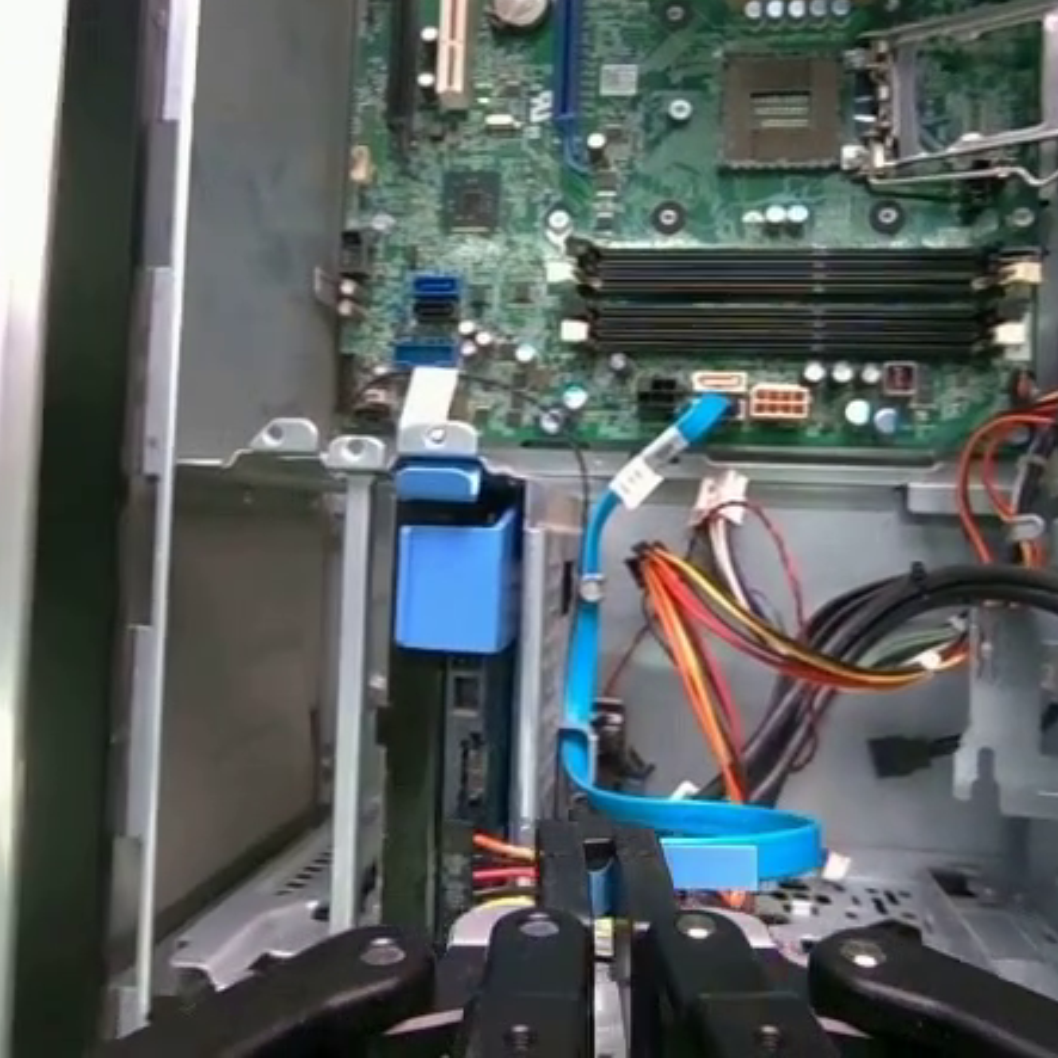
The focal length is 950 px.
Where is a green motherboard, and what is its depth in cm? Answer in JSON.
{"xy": [626, 204], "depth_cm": 33.6}
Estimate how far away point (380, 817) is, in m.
0.20
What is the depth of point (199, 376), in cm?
25.9
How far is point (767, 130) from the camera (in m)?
0.33
